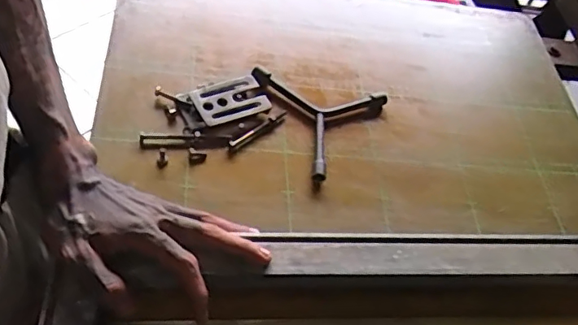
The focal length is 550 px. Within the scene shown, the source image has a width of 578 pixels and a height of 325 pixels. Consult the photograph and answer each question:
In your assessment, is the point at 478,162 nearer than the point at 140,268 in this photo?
No

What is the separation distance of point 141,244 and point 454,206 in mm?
335

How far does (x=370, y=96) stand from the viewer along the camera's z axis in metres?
0.657

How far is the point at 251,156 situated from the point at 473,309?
260mm

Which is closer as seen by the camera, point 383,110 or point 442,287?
point 442,287

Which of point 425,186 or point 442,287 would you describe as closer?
point 442,287

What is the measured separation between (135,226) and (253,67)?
0.910ft

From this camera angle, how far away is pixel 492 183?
61.6 centimetres

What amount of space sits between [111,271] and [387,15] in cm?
53.5

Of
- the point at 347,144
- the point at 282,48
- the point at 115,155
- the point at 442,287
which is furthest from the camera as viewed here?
the point at 282,48

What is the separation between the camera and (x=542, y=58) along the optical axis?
76.0cm

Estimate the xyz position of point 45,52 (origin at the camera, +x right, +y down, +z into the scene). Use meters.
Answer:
(-0.200, -0.091, 0.454)

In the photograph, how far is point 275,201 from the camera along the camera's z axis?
1.820ft

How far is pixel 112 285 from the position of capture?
42.6cm

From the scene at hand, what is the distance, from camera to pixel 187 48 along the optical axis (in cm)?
65.3

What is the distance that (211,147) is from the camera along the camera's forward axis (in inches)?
22.54

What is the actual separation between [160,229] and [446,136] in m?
0.365

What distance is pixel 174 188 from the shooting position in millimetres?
536

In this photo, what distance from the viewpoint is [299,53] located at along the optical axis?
68.6cm

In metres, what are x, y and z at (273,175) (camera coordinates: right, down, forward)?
(-0.016, 0.014, 0.574)

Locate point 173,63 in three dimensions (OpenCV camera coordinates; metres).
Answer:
(-0.131, -0.113, 0.629)

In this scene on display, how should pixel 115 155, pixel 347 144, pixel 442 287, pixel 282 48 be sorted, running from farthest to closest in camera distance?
1. pixel 282 48
2. pixel 347 144
3. pixel 115 155
4. pixel 442 287

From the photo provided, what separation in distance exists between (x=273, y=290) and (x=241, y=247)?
46 mm
